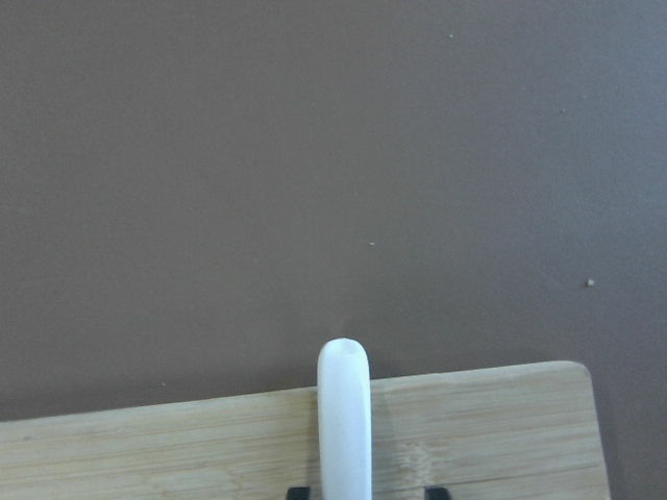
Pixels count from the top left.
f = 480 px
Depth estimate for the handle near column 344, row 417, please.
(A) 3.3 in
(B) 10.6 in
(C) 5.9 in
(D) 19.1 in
(C)
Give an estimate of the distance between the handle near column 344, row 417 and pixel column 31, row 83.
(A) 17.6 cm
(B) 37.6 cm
(A)
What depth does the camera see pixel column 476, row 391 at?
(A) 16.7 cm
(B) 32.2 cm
(A)
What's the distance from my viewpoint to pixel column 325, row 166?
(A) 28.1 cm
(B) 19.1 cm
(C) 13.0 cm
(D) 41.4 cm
(B)
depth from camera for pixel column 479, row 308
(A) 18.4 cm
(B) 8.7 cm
(A)
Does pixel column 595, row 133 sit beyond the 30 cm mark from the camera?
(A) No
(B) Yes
(A)
